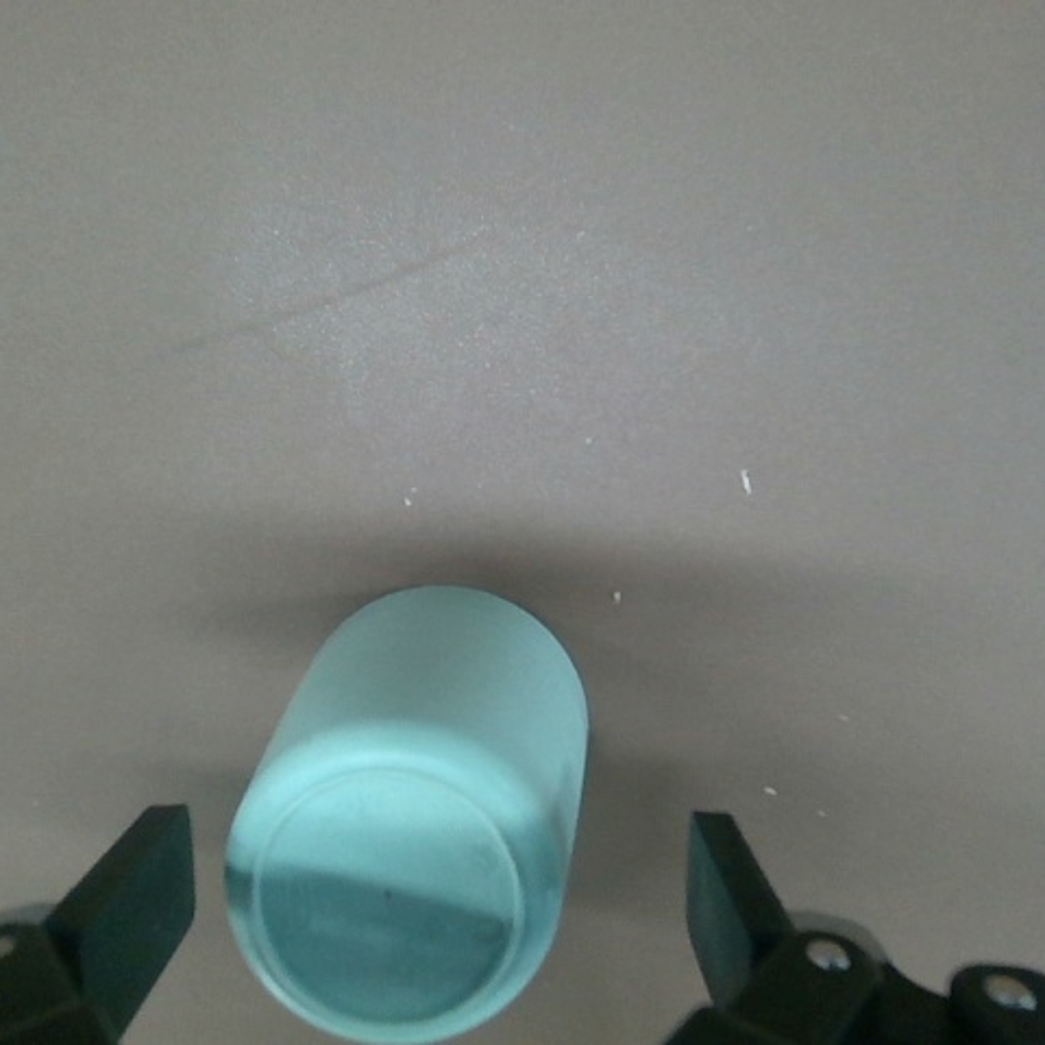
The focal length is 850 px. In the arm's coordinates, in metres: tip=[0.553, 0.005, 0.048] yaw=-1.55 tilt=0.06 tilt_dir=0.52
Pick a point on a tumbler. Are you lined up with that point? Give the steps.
Tumbler: pixel (410, 817)
Spot straight below the gripper: (448, 832)
Offset right in the image ≈ -0.003 m
Offset up in the image ≈ 0.016 m
Image right, in the arm's axes = (cos(yaw), sin(yaw)) = (cos(-1.55), sin(-1.55)) = (0.021, -1.000)
Image up, in the arm's axes = (-sin(yaw), cos(yaw)) = (1.000, 0.021)
Move = offset right · image right + offset up · image up = -0.003 · (0.021, -1.000) + 0.016 · (1.000, 0.021) = (0.016, 0.003) m
Target = tip + move = (0.553, 0.005) + (0.016, 0.003) = (0.569, 0.008) m
Distance to move = √(0.016² + 0.003²) = 0.016 m
Lined up (within 0.02 m)? 0.016 < 0.02, so yes
